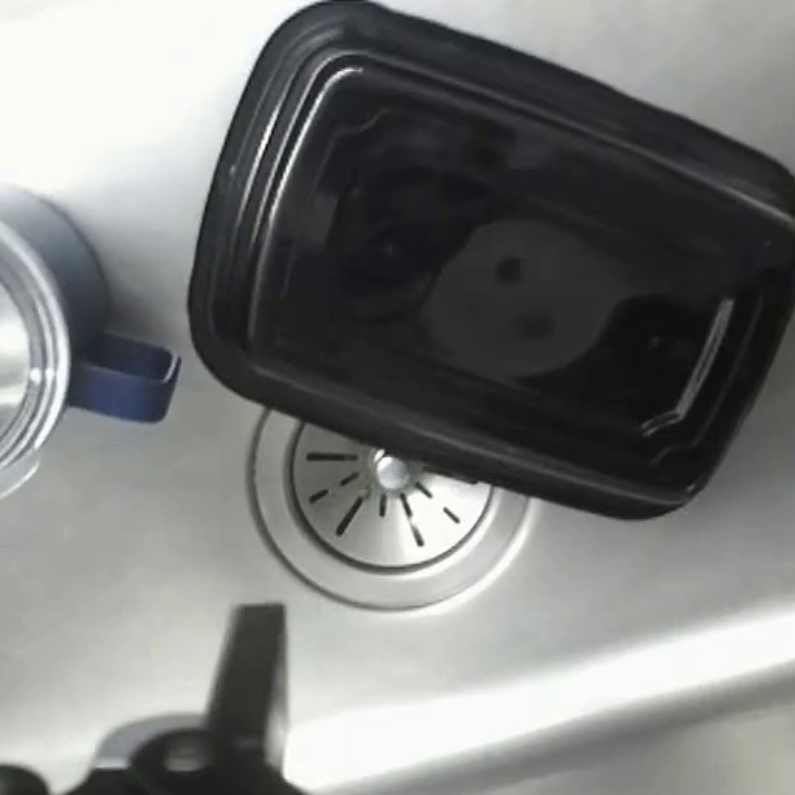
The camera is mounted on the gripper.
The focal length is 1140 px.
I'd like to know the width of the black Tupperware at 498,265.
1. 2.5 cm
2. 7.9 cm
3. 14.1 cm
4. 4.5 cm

3

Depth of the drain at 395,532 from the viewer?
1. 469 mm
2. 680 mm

1

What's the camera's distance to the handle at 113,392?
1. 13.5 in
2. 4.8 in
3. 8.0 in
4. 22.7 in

1

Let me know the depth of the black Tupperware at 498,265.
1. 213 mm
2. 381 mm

2

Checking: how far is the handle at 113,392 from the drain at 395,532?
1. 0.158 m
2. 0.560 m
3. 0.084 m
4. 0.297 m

1

